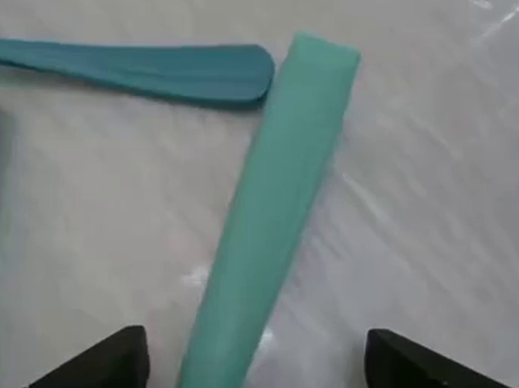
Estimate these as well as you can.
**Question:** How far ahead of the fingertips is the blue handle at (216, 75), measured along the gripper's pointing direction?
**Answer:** 47 millimeters

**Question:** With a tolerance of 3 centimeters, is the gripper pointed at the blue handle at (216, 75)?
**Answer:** No

